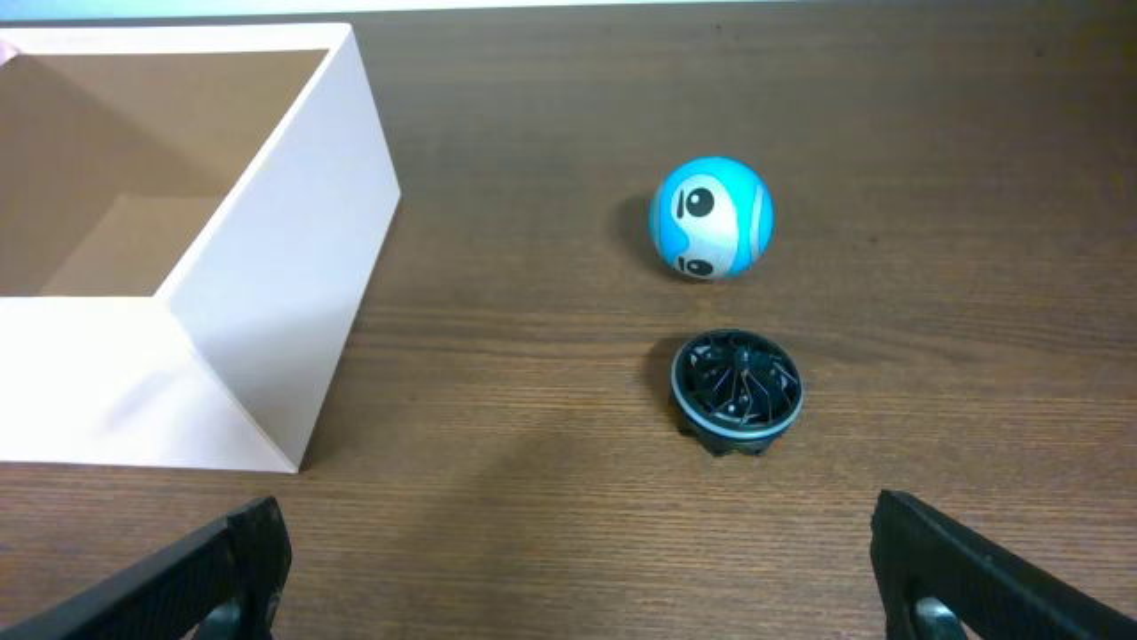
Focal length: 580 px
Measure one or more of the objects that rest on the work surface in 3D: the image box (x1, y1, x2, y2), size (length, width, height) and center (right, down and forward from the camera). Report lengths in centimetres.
black plastic strainer: [672, 329, 803, 455]; [5.1, 5.0, 2.6]; [6.8, 3.3, 24.0] cm

